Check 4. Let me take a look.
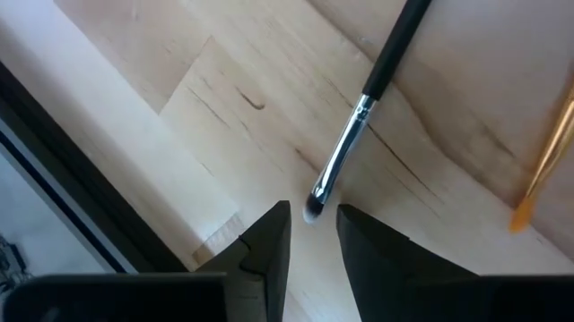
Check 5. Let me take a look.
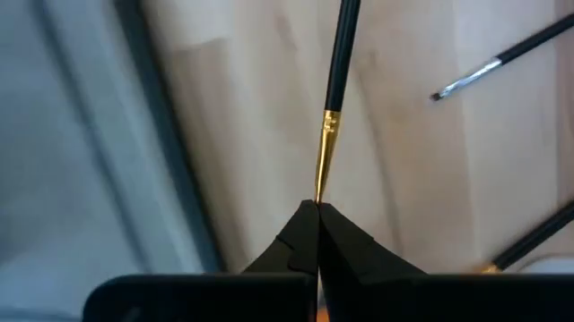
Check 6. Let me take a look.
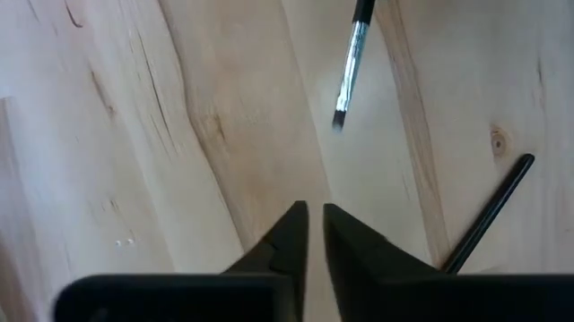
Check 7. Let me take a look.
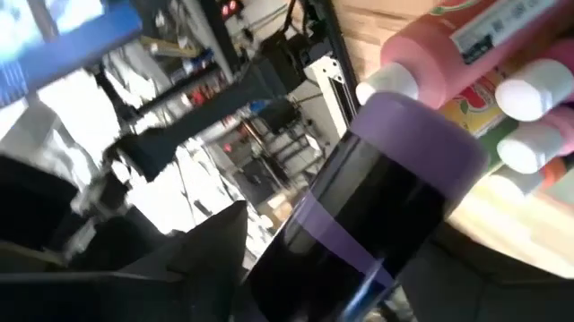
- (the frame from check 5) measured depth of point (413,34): 6.4 in
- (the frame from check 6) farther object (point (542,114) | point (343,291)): Point (542,114)
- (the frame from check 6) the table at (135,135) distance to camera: 5.4 in
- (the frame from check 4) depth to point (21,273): 8.0 in
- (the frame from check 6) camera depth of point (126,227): 5.7 in
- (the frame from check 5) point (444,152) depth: 7.0 in
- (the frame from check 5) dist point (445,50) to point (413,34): 0.8 in
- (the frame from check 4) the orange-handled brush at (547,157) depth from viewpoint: 3.2 in
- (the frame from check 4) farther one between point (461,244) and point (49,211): Point (49,211)
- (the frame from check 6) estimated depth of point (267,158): 5.7 in
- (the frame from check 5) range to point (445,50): 6.3 in
